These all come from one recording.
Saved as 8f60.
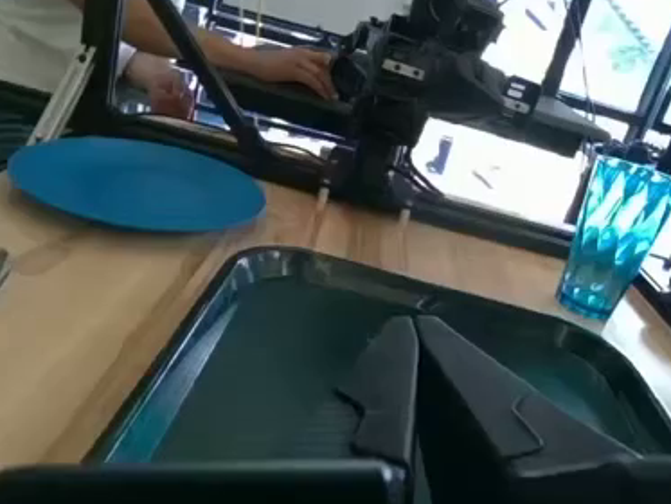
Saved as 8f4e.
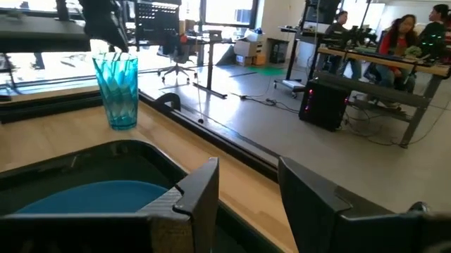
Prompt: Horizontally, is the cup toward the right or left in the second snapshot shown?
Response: left

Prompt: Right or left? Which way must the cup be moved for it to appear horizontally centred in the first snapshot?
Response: left

